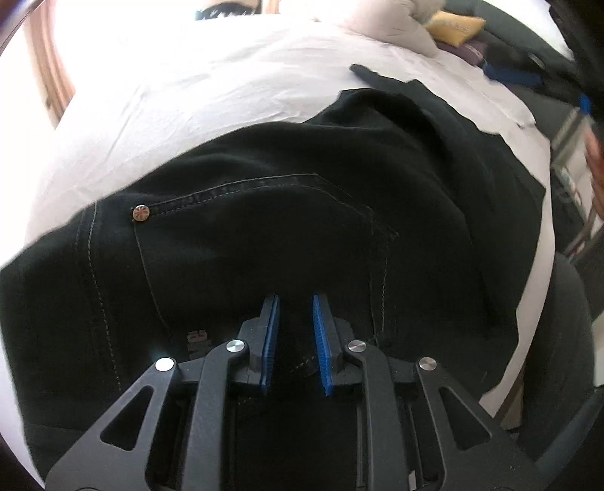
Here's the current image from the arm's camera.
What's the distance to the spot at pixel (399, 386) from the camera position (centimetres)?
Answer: 6.3 cm from the camera.
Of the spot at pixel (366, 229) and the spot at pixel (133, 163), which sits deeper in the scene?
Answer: Looks like the spot at pixel (133, 163).
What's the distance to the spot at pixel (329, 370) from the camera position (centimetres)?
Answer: Close to 7.1 cm.
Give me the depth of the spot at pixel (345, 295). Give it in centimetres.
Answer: It's 13.4 cm away.
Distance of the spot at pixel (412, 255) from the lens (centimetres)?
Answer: The depth is 14.9 cm.
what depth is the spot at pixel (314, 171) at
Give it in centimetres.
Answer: About 15.6 cm.
